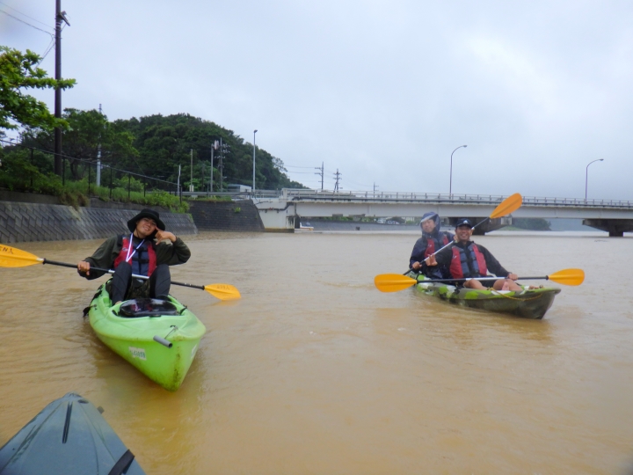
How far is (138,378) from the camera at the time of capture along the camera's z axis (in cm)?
345

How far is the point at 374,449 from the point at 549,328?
12.1ft

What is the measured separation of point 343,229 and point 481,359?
5267 centimetres

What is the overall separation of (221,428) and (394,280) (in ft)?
15.3

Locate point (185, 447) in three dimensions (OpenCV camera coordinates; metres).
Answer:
(-0.71, 1.14, 2.53)

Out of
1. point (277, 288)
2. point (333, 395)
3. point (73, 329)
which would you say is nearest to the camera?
point (333, 395)

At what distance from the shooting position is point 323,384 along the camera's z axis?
3432mm

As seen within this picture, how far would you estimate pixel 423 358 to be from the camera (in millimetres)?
4098

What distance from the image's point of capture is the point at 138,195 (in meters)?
23.9

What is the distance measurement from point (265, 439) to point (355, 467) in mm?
555

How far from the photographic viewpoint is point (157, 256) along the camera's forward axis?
15.8ft

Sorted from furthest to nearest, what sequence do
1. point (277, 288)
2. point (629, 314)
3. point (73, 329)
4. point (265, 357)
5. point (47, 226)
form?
point (47, 226), point (277, 288), point (629, 314), point (73, 329), point (265, 357)

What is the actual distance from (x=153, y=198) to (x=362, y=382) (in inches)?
961

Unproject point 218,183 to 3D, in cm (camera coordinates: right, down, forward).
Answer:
(-1177, -649, 5584)

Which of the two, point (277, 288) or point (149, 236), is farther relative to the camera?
point (277, 288)

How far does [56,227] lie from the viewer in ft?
49.8

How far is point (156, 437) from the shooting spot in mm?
2605

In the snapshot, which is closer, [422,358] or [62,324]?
[422,358]

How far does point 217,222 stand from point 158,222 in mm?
31213

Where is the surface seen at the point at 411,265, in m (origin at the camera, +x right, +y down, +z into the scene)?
(1.53, 0.44, 7.45)

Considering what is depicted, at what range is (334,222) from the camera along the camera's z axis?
55406 millimetres

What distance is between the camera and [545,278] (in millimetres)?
6348

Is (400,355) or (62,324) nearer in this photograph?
(400,355)
